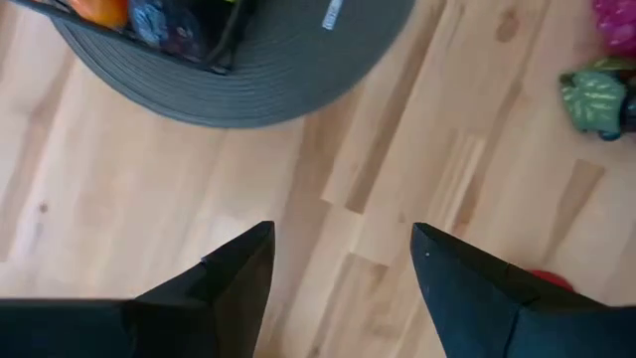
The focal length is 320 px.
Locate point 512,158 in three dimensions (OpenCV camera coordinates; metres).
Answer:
(0.194, -0.024, 0.322)

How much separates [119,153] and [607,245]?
1.650 ft

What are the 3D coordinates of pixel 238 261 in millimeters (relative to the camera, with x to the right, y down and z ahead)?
(-19, 18, 74)

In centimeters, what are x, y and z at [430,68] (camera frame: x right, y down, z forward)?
(10.8, -11.1, 31.2)

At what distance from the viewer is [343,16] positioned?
0.998 ft

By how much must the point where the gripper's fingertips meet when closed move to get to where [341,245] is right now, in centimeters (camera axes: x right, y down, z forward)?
(1.1, 4.4, 21.4)

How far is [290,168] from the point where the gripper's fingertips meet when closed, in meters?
0.212

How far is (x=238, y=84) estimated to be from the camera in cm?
30.6

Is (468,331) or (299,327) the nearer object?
(468,331)

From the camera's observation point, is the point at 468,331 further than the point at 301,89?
No

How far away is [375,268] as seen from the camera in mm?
327

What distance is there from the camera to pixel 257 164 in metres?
0.314

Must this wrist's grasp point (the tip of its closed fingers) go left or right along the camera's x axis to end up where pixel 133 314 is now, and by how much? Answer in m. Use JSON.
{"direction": "left", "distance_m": 0.031}

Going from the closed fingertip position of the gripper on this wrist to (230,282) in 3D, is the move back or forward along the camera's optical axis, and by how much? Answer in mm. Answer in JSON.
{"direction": "back", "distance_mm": 45}

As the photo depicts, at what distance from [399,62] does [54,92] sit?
1.084 ft

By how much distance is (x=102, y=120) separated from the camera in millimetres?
305

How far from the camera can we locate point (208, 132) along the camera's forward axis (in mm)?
309

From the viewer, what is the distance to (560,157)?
32.4 centimetres

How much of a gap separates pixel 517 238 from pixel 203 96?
345mm

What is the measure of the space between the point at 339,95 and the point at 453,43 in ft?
0.403

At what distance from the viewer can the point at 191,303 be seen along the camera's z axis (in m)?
0.055

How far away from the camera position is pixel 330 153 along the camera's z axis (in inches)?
12.42

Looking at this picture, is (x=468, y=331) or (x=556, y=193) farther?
(x=556, y=193)

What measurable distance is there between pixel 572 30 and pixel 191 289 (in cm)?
40.9

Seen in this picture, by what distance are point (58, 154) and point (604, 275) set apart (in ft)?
1.858
